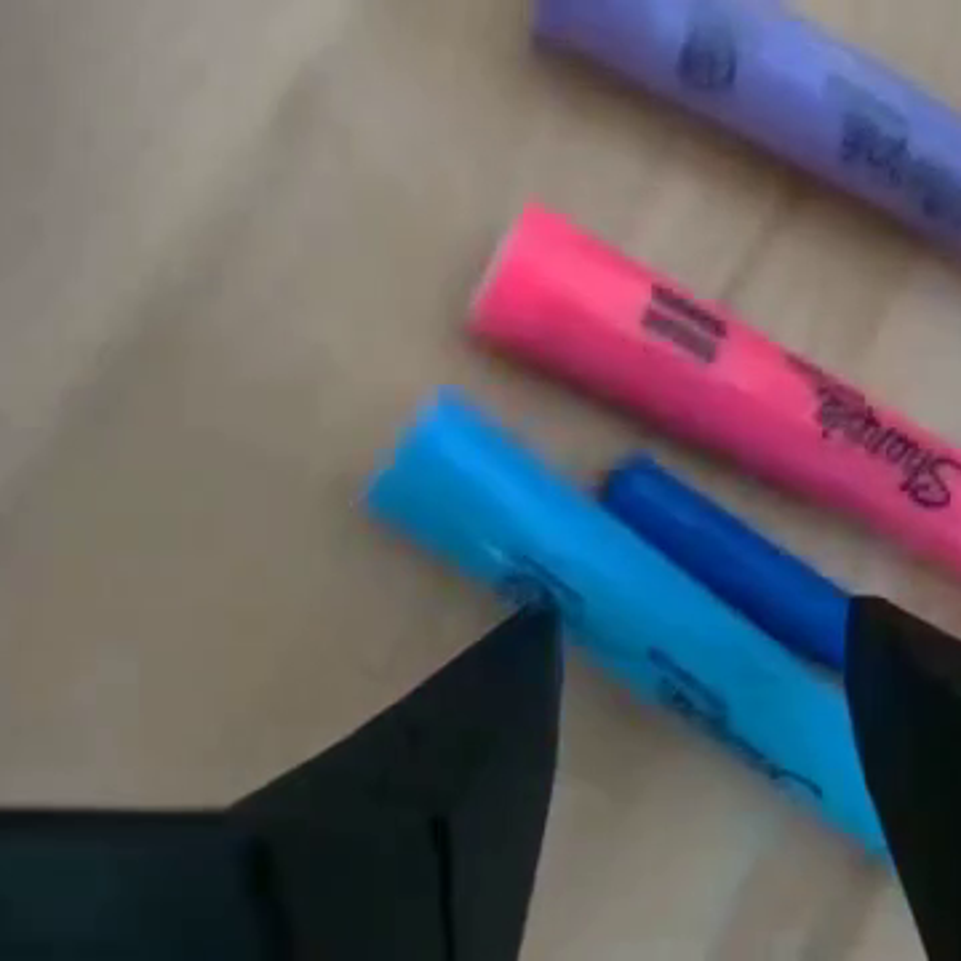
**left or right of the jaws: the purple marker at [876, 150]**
right

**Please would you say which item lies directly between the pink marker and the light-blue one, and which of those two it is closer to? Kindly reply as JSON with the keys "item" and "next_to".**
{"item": "dark-blue marker", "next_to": "light-blue marker"}

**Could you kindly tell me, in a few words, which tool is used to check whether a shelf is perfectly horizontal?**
A spirit level

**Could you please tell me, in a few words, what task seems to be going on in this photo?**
Picking up a marker

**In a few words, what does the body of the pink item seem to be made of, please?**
Smooth plastic

